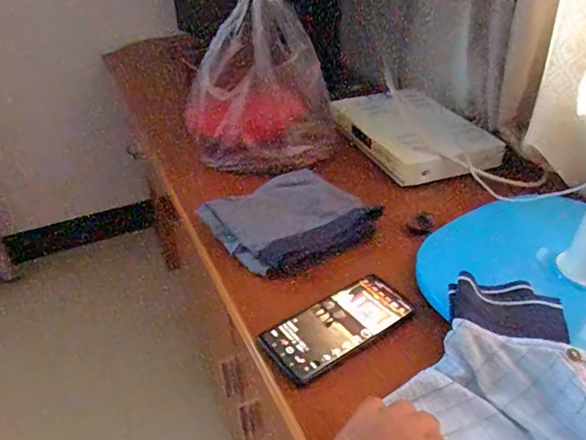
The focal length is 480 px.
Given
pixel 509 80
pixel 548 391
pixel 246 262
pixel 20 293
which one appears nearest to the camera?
pixel 548 391

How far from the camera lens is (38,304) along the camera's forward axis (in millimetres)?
1388

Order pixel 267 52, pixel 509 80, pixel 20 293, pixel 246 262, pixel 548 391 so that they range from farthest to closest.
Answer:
1. pixel 20 293
2. pixel 509 80
3. pixel 267 52
4. pixel 246 262
5. pixel 548 391

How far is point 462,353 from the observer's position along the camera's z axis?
437 millimetres

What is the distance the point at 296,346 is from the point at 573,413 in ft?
0.790

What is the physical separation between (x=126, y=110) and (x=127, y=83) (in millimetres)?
48

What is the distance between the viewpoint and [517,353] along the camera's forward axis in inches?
16.75

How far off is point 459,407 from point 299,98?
1.616 ft

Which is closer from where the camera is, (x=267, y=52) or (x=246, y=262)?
(x=246, y=262)

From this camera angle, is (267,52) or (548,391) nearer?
(548,391)

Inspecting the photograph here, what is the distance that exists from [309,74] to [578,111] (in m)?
0.361

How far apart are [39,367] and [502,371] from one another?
4.131 feet

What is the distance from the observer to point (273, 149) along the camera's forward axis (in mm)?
772

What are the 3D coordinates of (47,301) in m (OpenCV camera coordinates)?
(-0.734, 0.245, 1.434)

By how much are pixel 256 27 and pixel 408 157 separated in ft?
0.972

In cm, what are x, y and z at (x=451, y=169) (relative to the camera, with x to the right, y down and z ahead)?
(24.5, -7.8, 74.5)

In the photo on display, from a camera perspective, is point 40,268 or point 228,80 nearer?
point 228,80

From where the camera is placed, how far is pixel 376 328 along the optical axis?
48.9 cm

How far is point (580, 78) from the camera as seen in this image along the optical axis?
0.570m

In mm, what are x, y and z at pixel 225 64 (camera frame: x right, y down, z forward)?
(-95, -219, 677)

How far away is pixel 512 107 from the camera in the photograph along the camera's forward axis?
2.465 feet

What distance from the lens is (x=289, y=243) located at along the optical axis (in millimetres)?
599

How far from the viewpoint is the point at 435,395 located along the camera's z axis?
42.1cm
